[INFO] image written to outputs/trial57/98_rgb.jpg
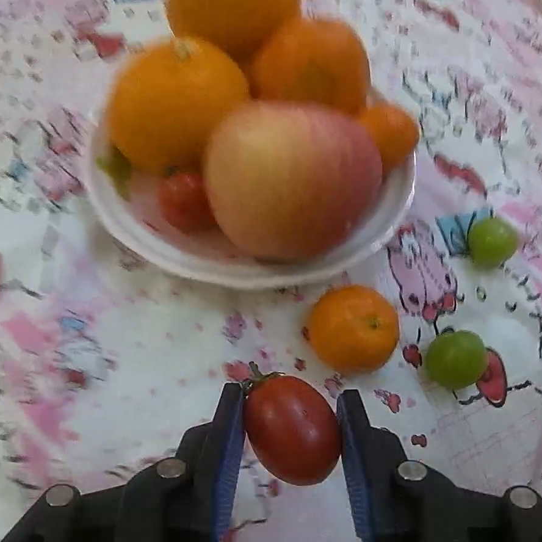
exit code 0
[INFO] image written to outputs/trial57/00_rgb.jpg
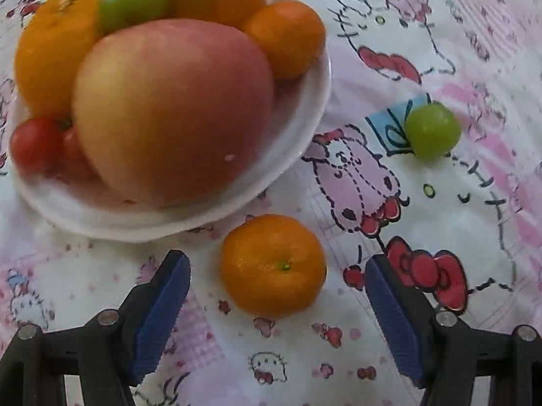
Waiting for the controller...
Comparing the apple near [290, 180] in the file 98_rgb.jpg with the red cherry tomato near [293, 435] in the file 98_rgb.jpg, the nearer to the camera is the red cherry tomato.
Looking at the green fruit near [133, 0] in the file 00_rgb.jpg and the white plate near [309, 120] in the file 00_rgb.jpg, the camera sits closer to the green fruit.
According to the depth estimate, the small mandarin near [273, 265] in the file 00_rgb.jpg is 11.1 cm from the camera.
